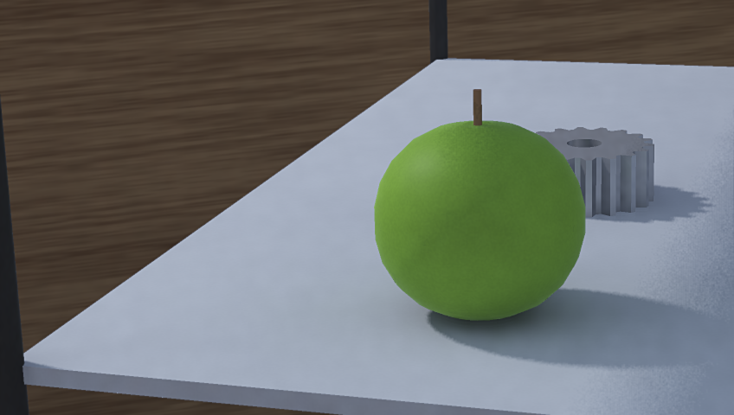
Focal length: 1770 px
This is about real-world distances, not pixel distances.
Prompt: How distant is the spot at pixel <146, 315> from the spot at pixel <48, 370>? A rough figure will do.
Response: 2 in

Prompt: The spot at pixel <146, 315>: less than 30 in from camera? Answer yes or no.
Response: yes

Prompt: The spot at pixel <190, 347> to the spot at pixel <189, 157>, how far? A rough figure will do.
Response: 22 in

Prompt: What distance separates the spot at pixel <235, 220> from the spot at pixel <238, 187>? A rough figure will do.
Response: 18 in

Prompt: Out of the spot at pixel <316, 20> and the spot at pixel <190, 347>, which one is the farther away?
Response: the spot at pixel <316, 20>

